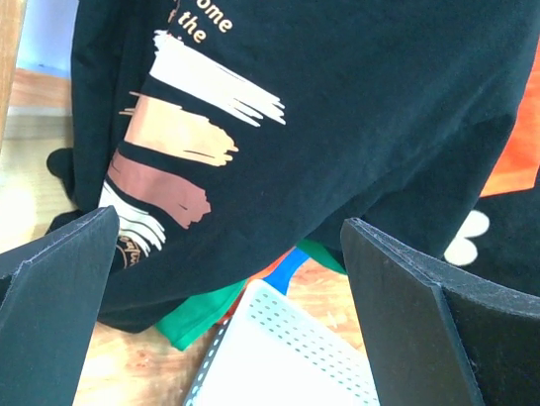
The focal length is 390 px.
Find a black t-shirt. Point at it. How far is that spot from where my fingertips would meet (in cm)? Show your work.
Where the fingertips would meet: at (227, 220), depth ≈ 14.9 cm
Black t-shirt: at (352, 79), depth ≈ 24.6 cm
Forward = object depth - fingertip depth = 24.6 - 14.9 = 9.7 cm
Right of the fingertips ≈ 7.9 cm
Down from the fingertips ≈ -7.7 cm
Total distance = √(forward² + right² + down²) = √(9.7² + 7.9² + (-7.7)²) = 14.7 cm
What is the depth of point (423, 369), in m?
0.084
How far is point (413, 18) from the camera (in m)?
0.224
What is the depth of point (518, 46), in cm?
20.3
